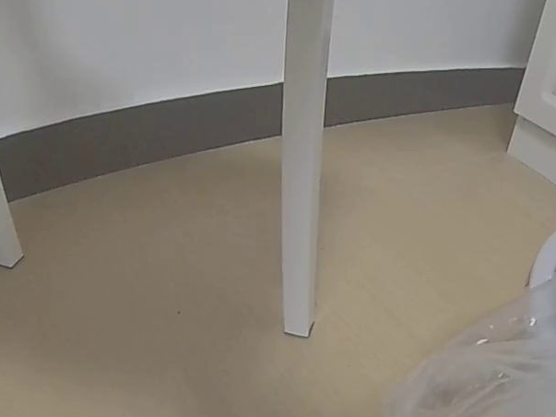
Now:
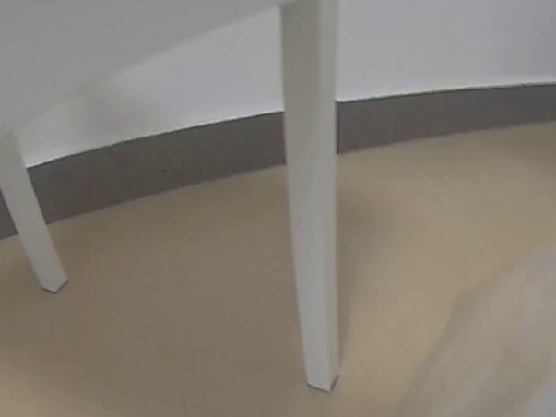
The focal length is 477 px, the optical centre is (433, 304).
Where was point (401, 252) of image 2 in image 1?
[359, 216]
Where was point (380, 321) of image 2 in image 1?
[347, 275]
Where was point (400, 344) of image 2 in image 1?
[369, 294]
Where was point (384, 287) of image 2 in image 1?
[346, 246]
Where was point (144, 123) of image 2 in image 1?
[99, 99]
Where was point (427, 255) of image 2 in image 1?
[383, 218]
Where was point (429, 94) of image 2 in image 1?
[371, 77]
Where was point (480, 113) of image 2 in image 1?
[419, 97]
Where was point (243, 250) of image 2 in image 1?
[205, 219]
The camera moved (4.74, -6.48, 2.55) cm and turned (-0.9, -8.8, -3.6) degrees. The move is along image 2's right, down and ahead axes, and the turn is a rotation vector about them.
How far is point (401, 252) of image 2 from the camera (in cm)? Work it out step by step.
Same point in image 1: (359, 216)
Lens distortion: small
With the camera's turn undone = (359, 216) rotated by (0.9, 8.8, 3.6) degrees = (439, 207)
Disparity in y = 207 - 252 = -45 px
Pixels from centre = 207 - 304 = -97 px
Depth = (focal length * move down - pixels from centre * move ahead) / disparity = (477 * (-6.48) - (-97) * 2.55) / (-45) = (-3090.96 - (-247.35)) / (-45) = -2843.61 / (-45) = 63.2 cm
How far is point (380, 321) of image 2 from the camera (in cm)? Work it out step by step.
Same point in image 1: (347, 275)
Lens distortion: small
With the camera's turn undone = (347, 275) rotated by (0.9, 8.8, 3.6) degrees = (423, 265)
Disparity in y = 265 - 321 = -56 px
Pixels from centre = 265 - 304 = -39 px
Depth = (focal length * move down - pixels from centre * move ahead) / disparity = (477 * (-6.48) - (-39) * 2.55) / (-56) = (-3090.96 - (-99.45)) / (-56) = -2991.51 / (-56) = 53.4 cm
